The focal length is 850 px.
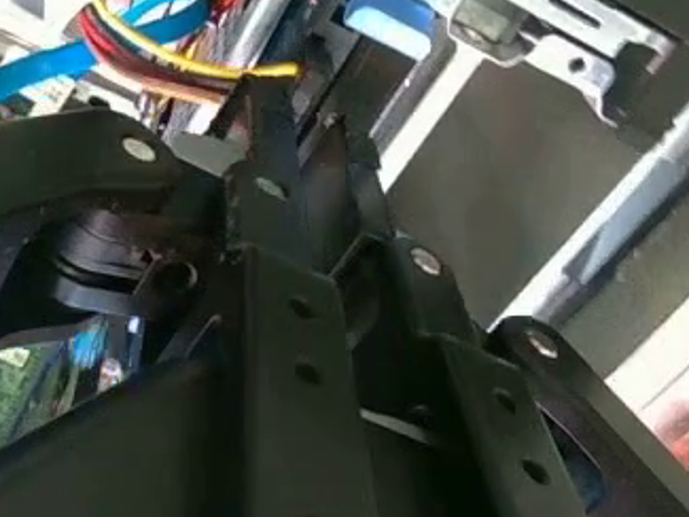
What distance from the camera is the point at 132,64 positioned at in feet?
0.528

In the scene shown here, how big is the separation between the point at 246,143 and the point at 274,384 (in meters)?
0.065

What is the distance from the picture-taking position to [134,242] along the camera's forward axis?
10.5cm

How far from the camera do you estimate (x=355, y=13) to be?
153mm

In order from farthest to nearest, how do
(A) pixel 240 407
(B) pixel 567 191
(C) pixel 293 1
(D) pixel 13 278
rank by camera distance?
1. (B) pixel 567 191
2. (C) pixel 293 1
3. (D) pixel 13 278
4. (A) pixel 240 407

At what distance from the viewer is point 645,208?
0.174 meters

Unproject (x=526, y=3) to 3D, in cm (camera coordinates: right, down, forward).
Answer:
(3.1, -4.4, 14.7)

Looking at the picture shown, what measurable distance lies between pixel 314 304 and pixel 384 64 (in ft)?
0.288

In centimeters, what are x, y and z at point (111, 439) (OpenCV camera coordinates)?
(-2.0, 1.6, 7.2)

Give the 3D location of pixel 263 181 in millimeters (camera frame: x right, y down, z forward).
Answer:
(-12, -11, 120)

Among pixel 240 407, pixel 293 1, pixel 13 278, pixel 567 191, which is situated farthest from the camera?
pixel 567 191

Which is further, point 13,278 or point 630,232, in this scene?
point 630,232

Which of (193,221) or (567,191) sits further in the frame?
(567,191)

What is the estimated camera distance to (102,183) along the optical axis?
99 mm

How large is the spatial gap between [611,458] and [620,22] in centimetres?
7.9

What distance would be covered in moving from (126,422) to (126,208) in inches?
1.39

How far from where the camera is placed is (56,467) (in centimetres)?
6.7

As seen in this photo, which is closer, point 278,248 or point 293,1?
point 278,248

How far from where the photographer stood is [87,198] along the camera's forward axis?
3.79 inches

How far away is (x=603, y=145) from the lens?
0.198 m

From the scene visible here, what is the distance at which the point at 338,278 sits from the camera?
5.13 inches

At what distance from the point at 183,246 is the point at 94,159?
0.054 feet
